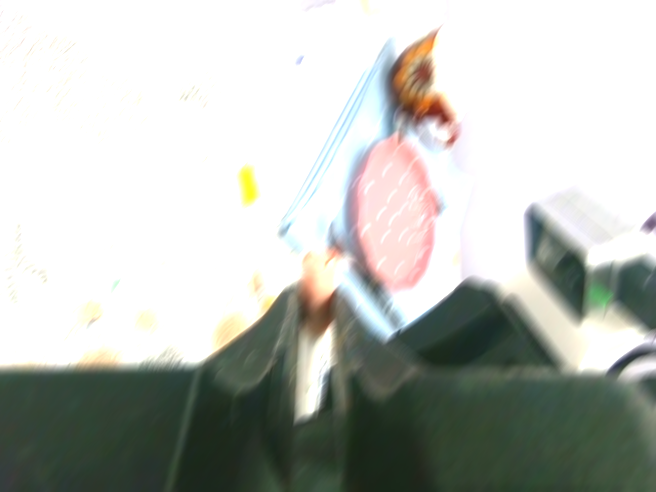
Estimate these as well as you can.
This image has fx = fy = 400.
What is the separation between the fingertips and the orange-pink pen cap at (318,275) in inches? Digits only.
0.8
